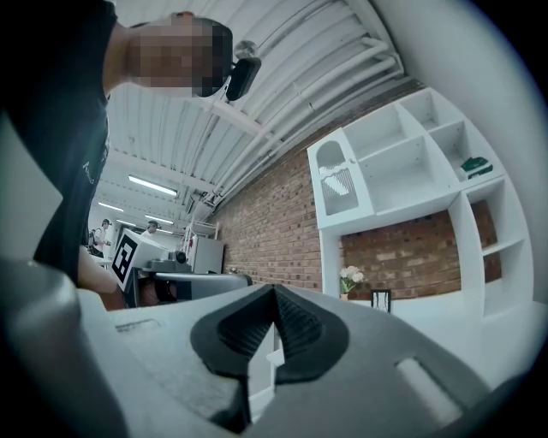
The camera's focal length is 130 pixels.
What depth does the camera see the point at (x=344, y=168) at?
Roughly 2.3 feet
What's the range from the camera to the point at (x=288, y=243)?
Roughly 4.4 feet
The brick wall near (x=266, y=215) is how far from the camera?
Roughly 5.8 feet
